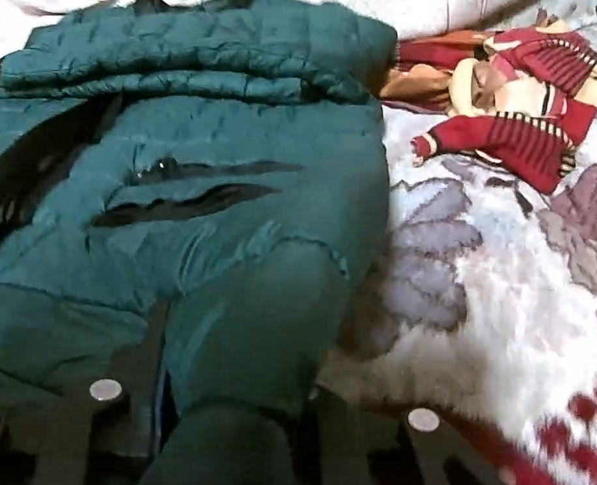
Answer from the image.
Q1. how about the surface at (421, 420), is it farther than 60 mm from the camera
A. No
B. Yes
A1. B. Yes

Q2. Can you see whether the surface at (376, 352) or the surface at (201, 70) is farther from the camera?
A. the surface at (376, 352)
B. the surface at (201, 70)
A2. B. the surface at (201, 70)

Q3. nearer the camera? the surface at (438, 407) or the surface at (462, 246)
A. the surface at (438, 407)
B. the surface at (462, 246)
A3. A. the surface at (438, 407)

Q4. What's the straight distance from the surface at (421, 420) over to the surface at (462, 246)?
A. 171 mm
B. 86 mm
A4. A. 171 mm

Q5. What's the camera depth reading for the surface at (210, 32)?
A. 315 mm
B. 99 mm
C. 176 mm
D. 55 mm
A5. A. 315 mm

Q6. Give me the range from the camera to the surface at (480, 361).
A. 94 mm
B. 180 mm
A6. B. 180 mm

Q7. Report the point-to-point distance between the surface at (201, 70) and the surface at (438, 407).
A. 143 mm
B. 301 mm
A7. B. 301 mm

